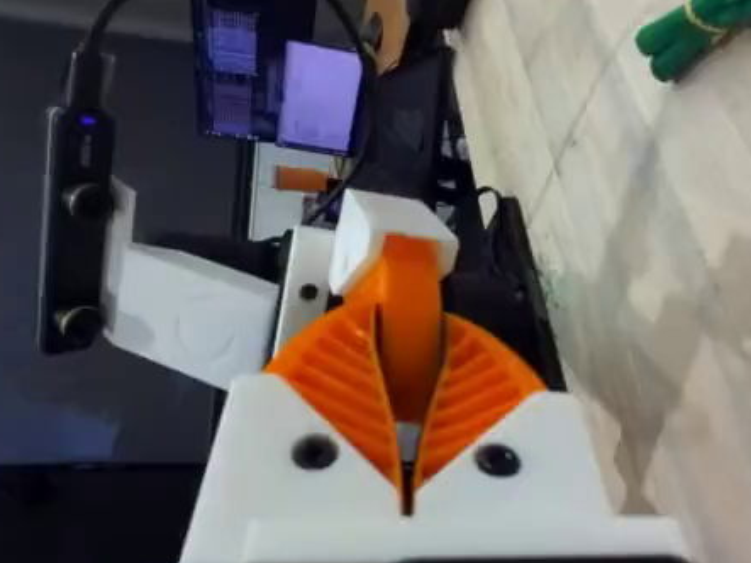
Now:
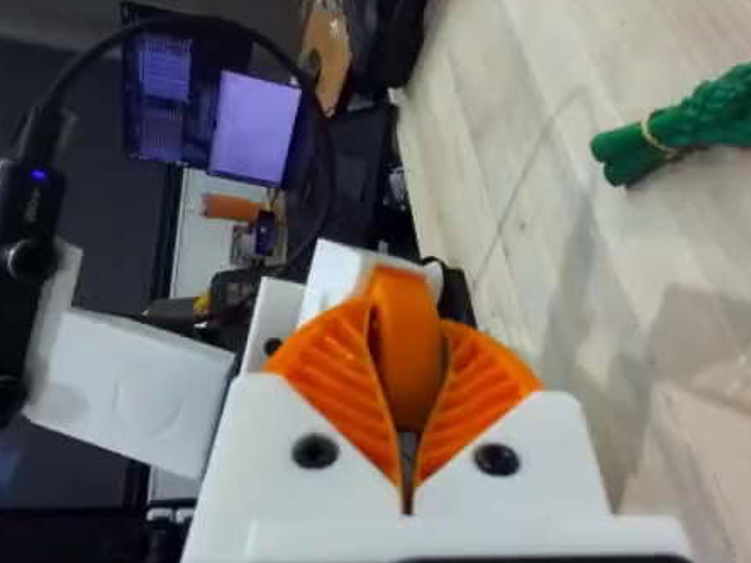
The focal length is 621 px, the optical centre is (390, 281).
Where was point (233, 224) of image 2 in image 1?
[303, 195]
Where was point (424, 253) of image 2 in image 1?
[479, 184]
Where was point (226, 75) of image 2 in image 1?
[290, 45]
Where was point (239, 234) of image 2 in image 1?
[309, 205]
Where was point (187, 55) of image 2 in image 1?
[253, 28]
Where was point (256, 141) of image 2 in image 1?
[322, 110]
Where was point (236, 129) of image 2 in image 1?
[302, 99]
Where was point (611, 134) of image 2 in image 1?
[656, 24]
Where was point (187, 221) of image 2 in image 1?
[260, 194]
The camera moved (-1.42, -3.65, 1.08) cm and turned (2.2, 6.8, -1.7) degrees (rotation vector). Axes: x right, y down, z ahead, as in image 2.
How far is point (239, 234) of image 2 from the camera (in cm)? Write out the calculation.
Match in image 1: (309, 205)
Lens distortion: small
Corrected for the turn = (309, 205) rotated by (-2.2, -6.8, 1.7) degrees = (235, 224)
Disparity in y = 224 - 234 = -10 px
Pixels from centre = 224 - 281 = -57 px
Depth = (focal length * move down - pixels from centre * move ahead) / disparity = (621 * (-3.65) - (-57) * 1.08) / (-10) = (-2266.65 - (-61.56)) / (-10) = -2205.09 / (-10) = 220.5 cm
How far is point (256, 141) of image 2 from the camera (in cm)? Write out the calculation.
Match in image 1: (322, 110)
Lens distortion: small
Corrected for the turn = (322, 110) rotated by (-2.2, -6.8, 1.7) degrees = (252, 129)
Disparity in y = 129 - 141 = -12 px
Pixels from centre = 129 - 281 = -152 px
Depth = (focal length * move down - pixels from centre * move ahead) / disparity = (621 * (-3.65) - (-152) * 1.08) / (-12) = (-2266.65 - (-164.16)) / (-12) = -2102.49 / (-12) = 175.2 cm
